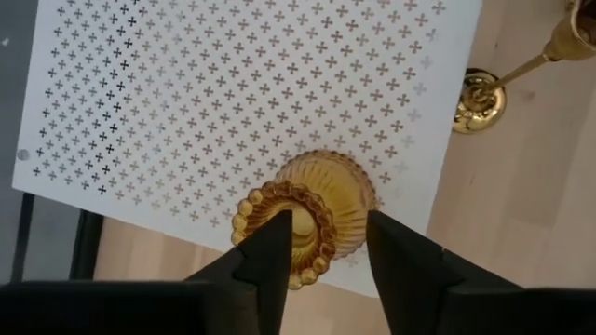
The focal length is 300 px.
**Question:** Is the slim brass candlestick located at column 570, row 46 rightward of where the gripper currently is? Return a boolean.
**Answer:** True

